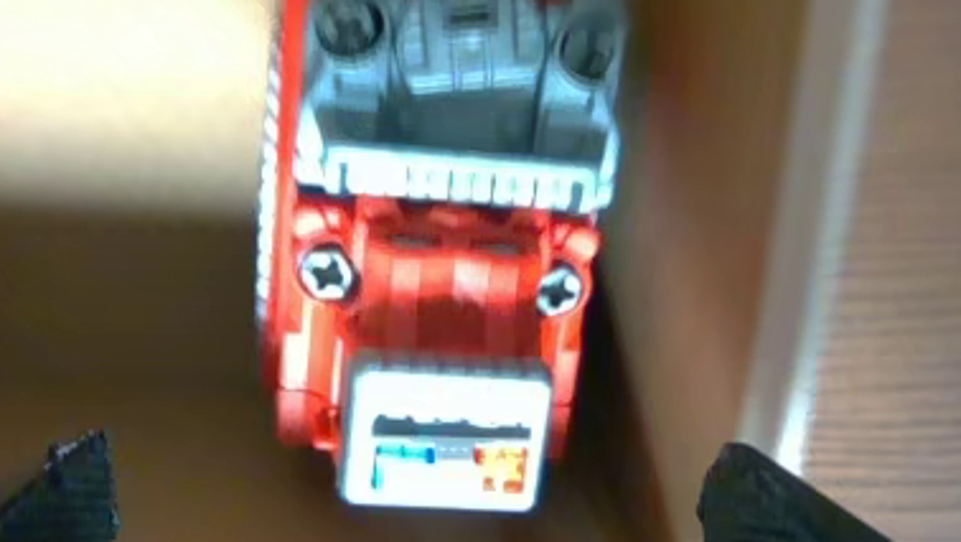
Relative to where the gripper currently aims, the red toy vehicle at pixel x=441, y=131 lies 0.006 m right and 0.024 m up.
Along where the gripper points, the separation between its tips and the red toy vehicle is 0.059 m.
